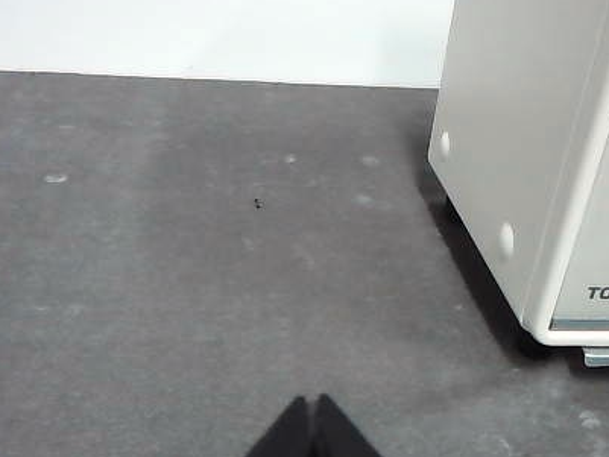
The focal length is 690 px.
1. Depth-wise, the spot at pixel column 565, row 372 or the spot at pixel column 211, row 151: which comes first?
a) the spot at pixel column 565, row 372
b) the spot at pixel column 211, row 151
a) the spot at pixel column 565, row 372
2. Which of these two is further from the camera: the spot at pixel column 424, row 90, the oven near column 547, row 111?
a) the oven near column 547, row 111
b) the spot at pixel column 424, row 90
b) the spot at pixel column 424, row 90
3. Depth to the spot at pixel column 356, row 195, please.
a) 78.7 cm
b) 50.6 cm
b) 50.6 cm
